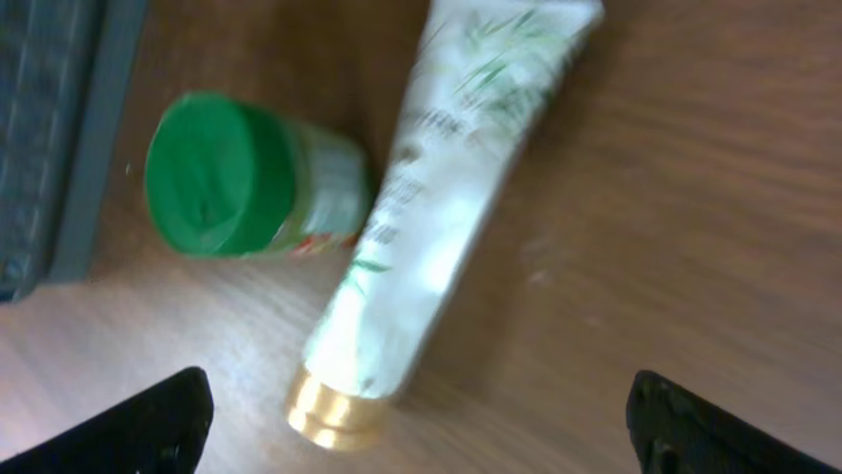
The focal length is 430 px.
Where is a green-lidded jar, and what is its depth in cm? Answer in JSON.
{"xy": [258, 186], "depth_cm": 16.1}
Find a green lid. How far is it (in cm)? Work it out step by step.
Pixel: (220, 171)
Edge pixels: (220, 95), (220, 254)
Apparent size = 254 - 95 = 159 px
True size ≈ 6.2 cm
Depth = focal length · true size / apparent size = 430 · 6.2 / 159 = 16.8 cm
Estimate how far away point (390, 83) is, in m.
0.23
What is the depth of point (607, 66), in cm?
17.9
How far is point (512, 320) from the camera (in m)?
0.20
